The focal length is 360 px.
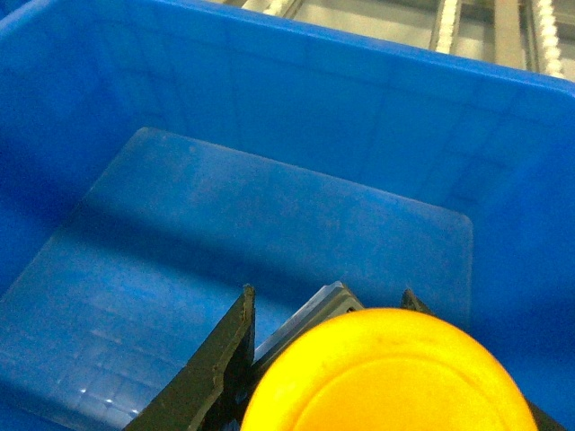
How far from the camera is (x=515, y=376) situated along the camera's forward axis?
238 millimetres

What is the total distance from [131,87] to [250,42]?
6.24 inches

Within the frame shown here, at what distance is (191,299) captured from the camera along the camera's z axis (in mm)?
325

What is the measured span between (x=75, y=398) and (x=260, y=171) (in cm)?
26.0

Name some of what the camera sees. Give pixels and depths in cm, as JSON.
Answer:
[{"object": "yellow button", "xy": [386, 378], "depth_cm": 5.7}]

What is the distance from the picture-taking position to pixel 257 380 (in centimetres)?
8.8

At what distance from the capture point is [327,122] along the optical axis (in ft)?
1.095

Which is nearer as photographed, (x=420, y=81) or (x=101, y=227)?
(x=420, y=81)

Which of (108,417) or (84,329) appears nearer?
(108,417)

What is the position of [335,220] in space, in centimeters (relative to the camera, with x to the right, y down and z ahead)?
(4.4, -0.5, 37.1)

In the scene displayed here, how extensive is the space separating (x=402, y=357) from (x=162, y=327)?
28.8cm

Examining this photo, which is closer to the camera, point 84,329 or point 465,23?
point 84,329

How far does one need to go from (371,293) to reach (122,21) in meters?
0.325

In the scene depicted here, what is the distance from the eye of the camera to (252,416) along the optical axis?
6.1 centimetres

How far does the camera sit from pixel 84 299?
320 millimetres

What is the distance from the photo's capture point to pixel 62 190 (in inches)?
13.70

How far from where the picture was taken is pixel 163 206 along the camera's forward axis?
37.5cm

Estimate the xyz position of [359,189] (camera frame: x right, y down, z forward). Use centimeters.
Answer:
(7.2, -3.7, 38.9)
